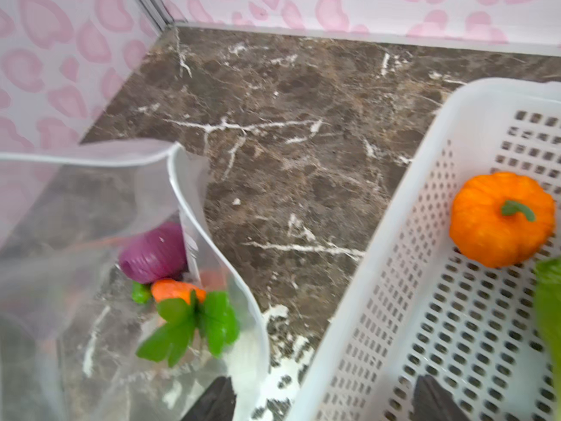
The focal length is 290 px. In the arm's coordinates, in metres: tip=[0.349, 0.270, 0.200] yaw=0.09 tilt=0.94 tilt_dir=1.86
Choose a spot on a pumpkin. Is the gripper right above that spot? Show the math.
Pumpkin: at (501, 218)
Where the gripper would land: (367, 380)
Offset right in the picture ≈ 0.115 m
Offset up in the picture ≈ 0.108 m
Picture right, in the arm's axes = (cos(yaw), sin(yaw)) = (cos(0.09), sin(0.09)) = (0.996, 0.090)
Picture up, in the arm's axes = (-sin(yaw), cos(yaw)) = (-0.090, 0.996)
Move = offset right × picture right + offset up × picture up = 0.115 × (0.996, 0.090) + 0.108 × (-0.090, 0.996) = (0.105, 0.118) m
Goal = tip + move = (0.349, 0.270) + (0.105, 0.118) = (0.454, 0.388) m
Length of the move = √(0.105² + 0.118²) = 0.158 m
Lined up (within 0.02 m)? 0.158 ≥ 0.02, so no
